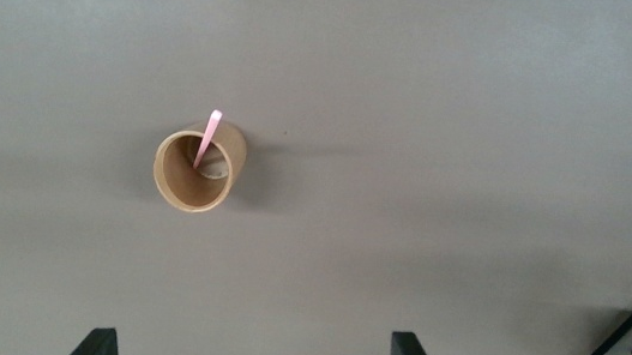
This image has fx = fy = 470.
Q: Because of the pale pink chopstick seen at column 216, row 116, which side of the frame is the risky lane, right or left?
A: left
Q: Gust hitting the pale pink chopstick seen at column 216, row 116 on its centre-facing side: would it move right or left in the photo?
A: left
